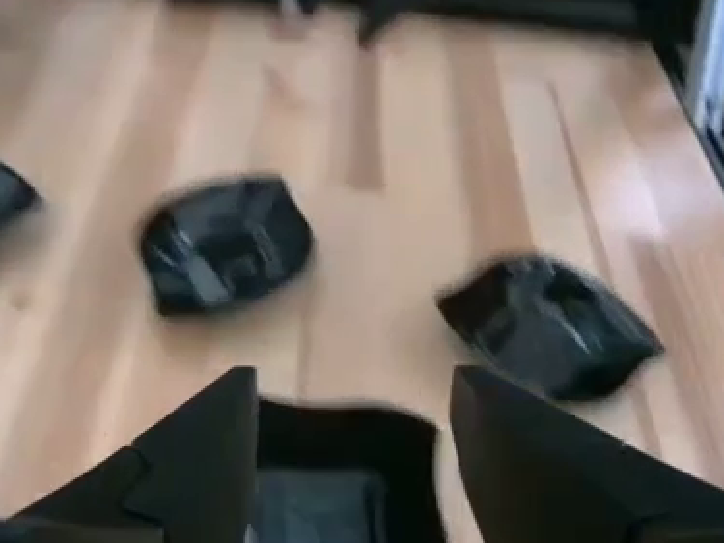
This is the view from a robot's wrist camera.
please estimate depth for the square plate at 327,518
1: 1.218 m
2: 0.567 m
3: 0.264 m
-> 3: 0.264 m
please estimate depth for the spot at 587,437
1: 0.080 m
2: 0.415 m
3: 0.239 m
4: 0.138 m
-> 1: 0.080 m
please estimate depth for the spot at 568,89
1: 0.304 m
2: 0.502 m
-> 2: 0.502 m
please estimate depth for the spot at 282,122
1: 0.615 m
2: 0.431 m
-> 2: 0.431 m
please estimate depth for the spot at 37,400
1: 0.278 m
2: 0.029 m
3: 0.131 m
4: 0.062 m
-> 1: 0.278 m
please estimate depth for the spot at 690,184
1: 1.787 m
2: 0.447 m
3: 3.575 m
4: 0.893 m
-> 2: 0.447 m
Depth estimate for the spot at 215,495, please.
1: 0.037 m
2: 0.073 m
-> 2: 0.073 m
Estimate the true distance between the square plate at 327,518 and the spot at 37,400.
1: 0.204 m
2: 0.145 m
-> 2: 0.145 m
